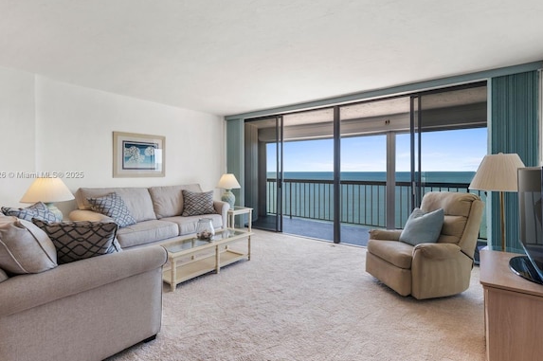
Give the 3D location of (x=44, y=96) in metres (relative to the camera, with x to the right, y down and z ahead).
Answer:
(-2.82, -1.05, 3.39)

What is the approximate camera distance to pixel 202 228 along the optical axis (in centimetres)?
321

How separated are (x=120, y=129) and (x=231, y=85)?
6.19 feet

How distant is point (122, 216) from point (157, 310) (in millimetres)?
2035

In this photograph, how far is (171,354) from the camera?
175 cm

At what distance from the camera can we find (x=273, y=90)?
3.92m

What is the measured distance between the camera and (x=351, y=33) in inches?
90.7

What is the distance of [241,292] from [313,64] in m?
2.43

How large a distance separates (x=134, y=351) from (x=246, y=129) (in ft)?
14.7

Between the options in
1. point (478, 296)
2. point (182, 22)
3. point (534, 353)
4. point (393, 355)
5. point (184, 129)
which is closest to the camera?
point (534, 353)

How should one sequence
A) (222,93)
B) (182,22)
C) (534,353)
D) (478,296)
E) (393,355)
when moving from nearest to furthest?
(534,353), (393,355), (182,22), (478,296), (222,93)

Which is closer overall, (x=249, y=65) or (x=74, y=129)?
(x=249, y=65)

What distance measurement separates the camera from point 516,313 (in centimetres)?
135

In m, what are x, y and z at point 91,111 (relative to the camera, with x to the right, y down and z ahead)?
(-2.53, -0.97, 3.86)

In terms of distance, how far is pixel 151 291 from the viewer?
1.86 metres

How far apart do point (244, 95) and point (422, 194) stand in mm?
2840

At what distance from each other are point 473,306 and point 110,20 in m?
3.70

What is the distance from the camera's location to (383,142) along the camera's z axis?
18.1ft

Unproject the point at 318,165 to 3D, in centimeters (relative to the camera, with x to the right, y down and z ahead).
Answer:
(107, -35, 640)

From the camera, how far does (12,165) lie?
3.11 metres

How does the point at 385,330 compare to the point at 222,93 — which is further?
the point at 222,93

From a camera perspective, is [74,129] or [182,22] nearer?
[182,22]

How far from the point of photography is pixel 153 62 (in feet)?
9.45
